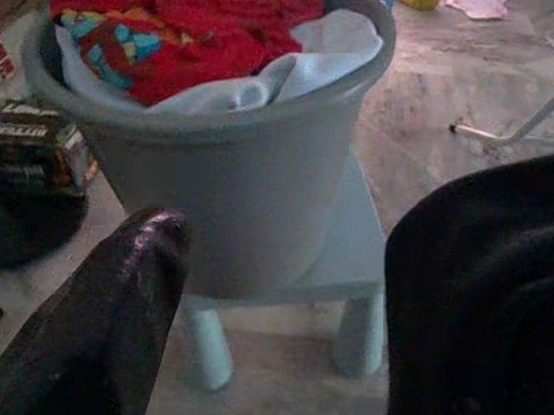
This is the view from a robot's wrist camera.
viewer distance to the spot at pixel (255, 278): 0.484 m.
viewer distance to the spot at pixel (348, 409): 0.735 m.
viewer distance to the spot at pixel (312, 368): 0.781 m.
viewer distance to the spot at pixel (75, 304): 0.063 m.
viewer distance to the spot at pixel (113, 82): 0.313 m.
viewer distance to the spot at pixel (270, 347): 0.806 m.
